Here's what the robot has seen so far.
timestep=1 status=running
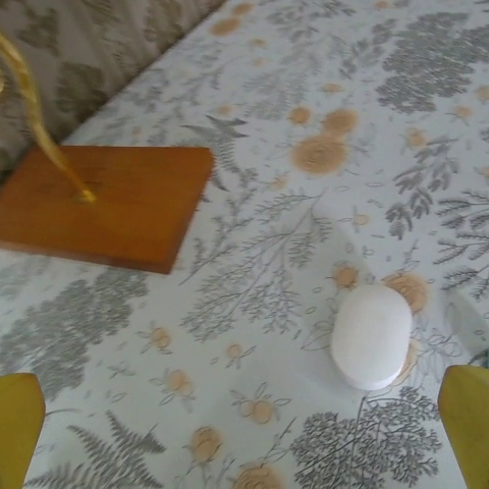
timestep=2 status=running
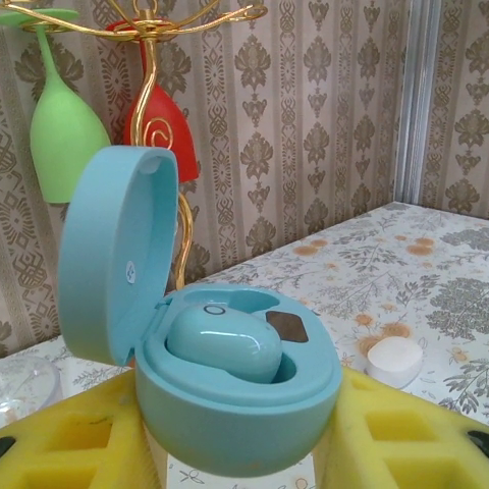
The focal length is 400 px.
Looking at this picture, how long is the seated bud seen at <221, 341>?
2.0 centimeters
